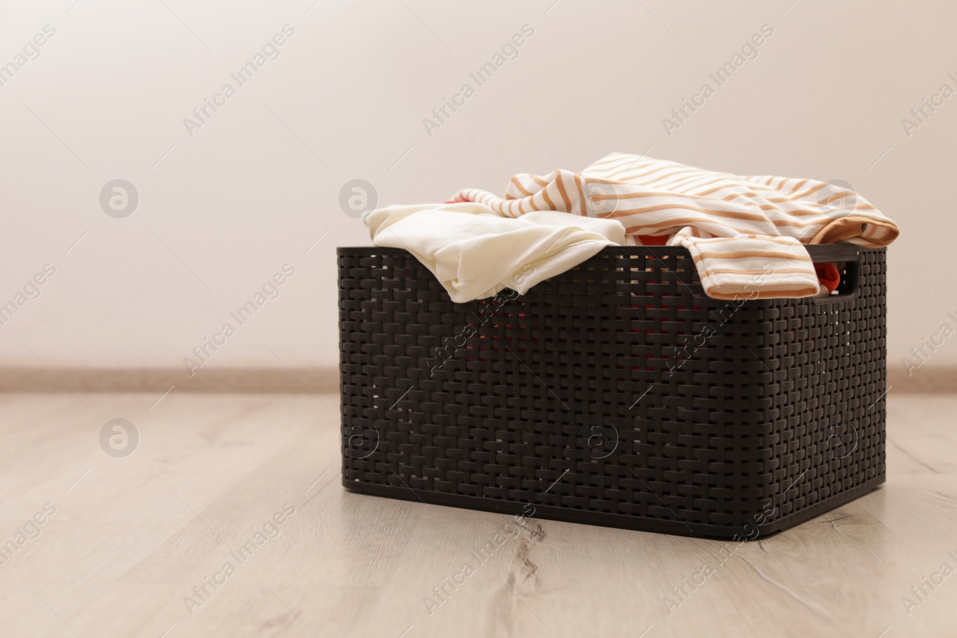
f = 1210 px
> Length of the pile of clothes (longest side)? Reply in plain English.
The span of the pile of clothes along its longest direction is 41.5 centimeters.
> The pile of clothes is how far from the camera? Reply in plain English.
The estimated depth of the pile of clothes from the camera is 95.3 centimeters.
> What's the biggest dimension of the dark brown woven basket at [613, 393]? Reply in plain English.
The length of the dark brown woven basket at [613, 393] is about 42.9 centimeters.
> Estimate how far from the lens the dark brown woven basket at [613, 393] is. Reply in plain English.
Relative to the camera, the dark brown woven basket at [613, 393] sits at a depth of 93.5 centimeters.
